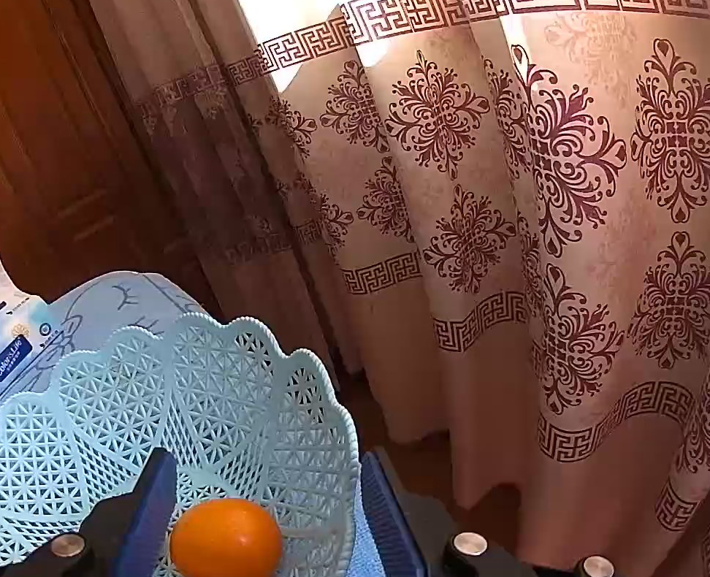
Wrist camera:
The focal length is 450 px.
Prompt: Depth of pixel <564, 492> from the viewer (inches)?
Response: 16.7 inches.

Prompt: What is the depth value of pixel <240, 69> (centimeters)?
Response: 83.5 centimeters.

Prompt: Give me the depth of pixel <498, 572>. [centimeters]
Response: 6.6 centimeters.

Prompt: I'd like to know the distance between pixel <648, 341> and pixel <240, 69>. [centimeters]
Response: 85.1 centimeters.

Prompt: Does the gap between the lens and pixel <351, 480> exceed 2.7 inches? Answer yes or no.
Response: Yes.

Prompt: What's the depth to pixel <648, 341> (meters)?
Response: 0.370 meters.

